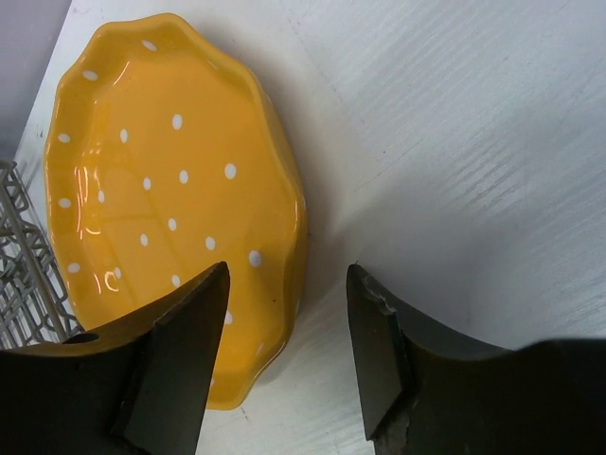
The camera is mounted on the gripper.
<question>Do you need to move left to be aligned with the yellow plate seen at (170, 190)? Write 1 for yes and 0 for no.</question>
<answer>1</answer>
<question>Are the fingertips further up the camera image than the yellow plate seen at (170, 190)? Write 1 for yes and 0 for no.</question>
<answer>0.</answer>
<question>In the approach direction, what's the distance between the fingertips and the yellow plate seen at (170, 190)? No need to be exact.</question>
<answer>6 cm.</answer>
